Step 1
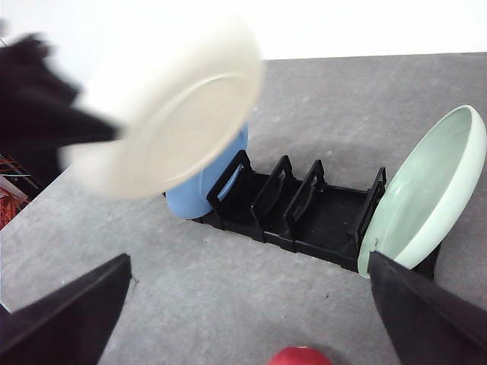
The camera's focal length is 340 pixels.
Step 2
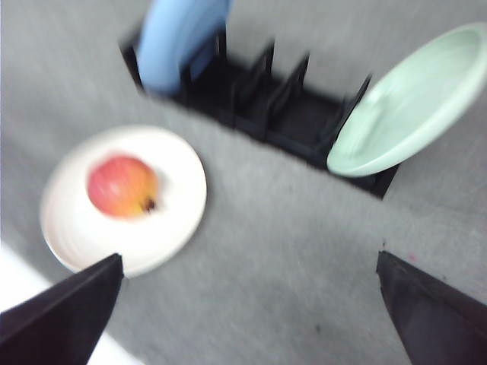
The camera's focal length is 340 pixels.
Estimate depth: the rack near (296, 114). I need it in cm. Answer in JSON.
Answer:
{"result_cm": 49.9}
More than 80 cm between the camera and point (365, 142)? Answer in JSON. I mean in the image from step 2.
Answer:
{"result": false}
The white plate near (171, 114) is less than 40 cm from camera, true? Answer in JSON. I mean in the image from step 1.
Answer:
{"result": true}
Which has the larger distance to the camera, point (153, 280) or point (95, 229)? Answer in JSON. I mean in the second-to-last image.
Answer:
{"result": "point (95, 229)"}
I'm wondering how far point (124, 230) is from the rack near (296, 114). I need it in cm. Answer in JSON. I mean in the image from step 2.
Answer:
{"result_cm": 28.2}
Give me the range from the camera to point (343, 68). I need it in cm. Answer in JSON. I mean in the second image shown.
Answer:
{"result_cm": 55.3}
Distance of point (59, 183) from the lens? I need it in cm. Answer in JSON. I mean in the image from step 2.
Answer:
{"result_cm": 44.3}
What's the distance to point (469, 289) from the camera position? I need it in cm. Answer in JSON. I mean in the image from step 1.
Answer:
{"result_cm": 36.8}
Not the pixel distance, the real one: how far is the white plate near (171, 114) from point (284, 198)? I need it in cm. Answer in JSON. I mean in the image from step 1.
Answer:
{"result_cm": 31.2}
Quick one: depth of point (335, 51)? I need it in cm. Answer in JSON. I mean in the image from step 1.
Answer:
{"result_cm": 78.0}
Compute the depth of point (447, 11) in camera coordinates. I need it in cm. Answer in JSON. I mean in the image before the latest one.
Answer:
{"result_cm": 60.3}
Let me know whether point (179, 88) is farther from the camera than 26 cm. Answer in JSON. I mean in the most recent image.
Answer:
{"result": true}
